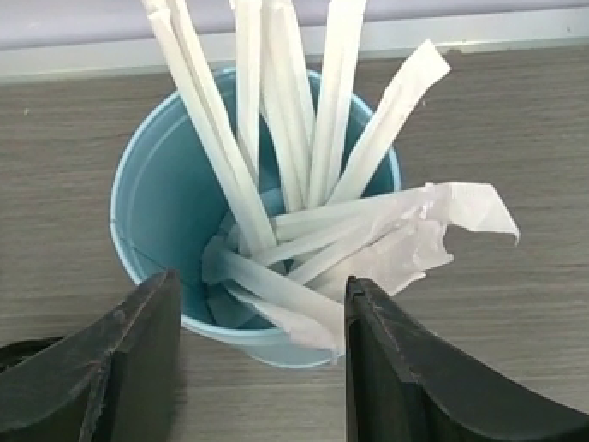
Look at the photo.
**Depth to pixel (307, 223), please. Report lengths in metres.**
0.279 metres

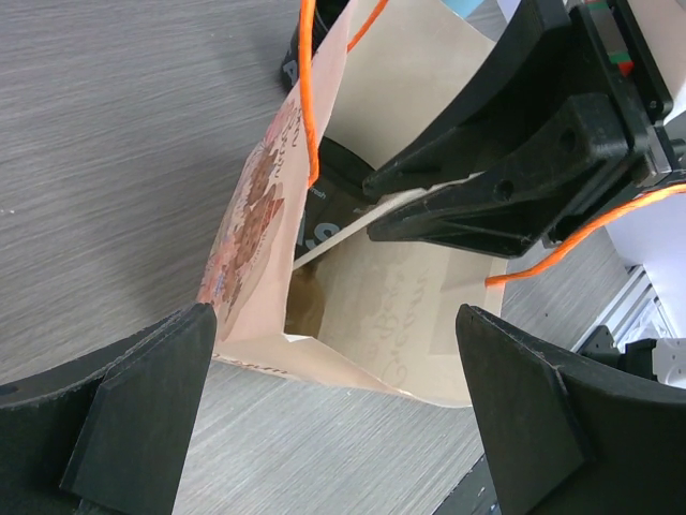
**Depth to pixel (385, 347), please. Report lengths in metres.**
0.297 metres

